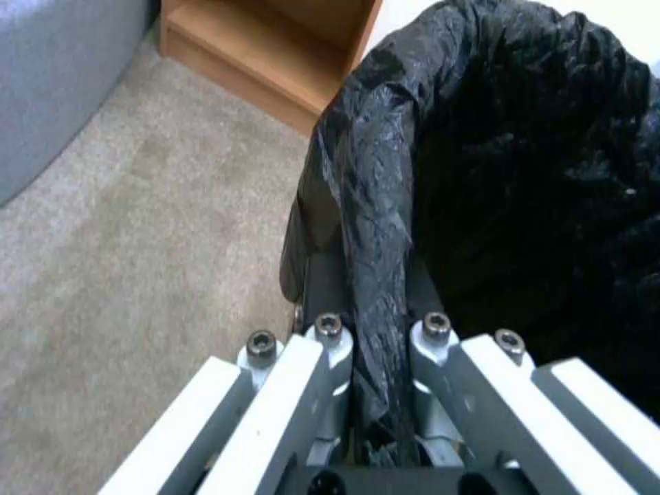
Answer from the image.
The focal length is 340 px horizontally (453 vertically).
Verify: the spot at column 348, row 300 has smaller depth from the camera than the spot at column 274, row 237.
Answer: yes
Verify: the black bag at column 375, row 227 has smaller depth from the camera than the spot at column 113, row 37.
Answer: yes
Verify: the spot at column 157, row 91 has smaller depth from the camera than the spot at column 333, row 259.
Answer: no
